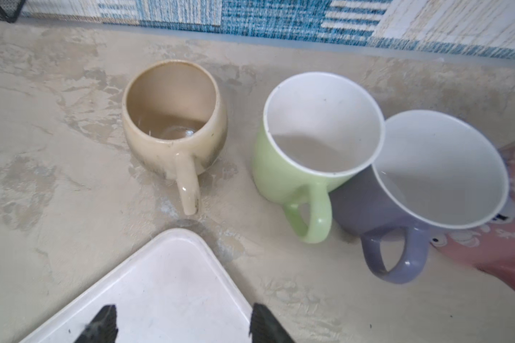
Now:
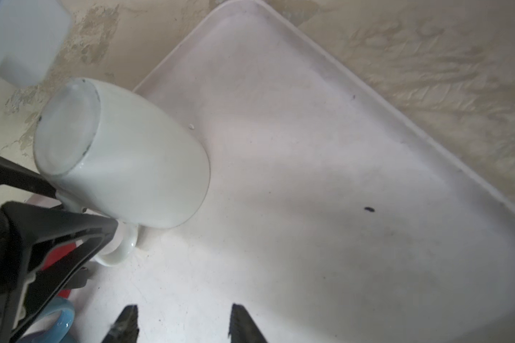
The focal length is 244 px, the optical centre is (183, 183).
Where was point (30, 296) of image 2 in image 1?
moved
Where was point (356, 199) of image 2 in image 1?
out of view
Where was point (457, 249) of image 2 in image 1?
out of view
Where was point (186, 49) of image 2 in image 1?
[135, 258]
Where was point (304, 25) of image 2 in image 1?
[234, 263]
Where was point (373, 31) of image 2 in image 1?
[280, 285]
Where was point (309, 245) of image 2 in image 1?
out of view
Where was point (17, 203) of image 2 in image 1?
moved
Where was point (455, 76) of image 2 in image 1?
[328, 340]
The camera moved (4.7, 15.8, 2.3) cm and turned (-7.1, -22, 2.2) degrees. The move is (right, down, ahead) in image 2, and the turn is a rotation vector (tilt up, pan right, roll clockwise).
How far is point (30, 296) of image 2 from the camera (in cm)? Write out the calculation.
Same point in image 1: it moved, so can't triangulate
Depth ≈ 12.0 cm
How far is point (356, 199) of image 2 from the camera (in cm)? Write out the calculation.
Same point in image 1: out of view, so can't triangulate
Depth ≈ 14.8 cm
